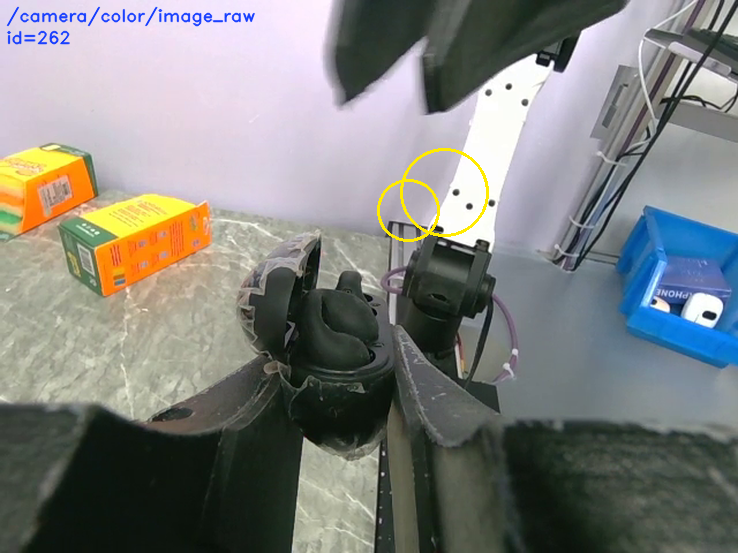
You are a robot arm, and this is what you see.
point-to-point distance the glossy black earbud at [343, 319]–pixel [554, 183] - 70.2 centimetres
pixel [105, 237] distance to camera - 49.4 centimetres
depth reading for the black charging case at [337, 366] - 10.4 centimetres
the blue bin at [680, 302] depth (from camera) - 67.3 centimetres
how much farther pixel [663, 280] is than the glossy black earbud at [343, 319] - 55.9 centimetres
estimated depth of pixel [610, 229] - 77.7 centimetres
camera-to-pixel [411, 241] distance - 73.5 centimetres
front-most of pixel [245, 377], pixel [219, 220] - pixel [245, 377]
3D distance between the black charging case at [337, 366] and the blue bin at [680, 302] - 74.4 centimetres
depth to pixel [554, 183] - 72.3 centimetres
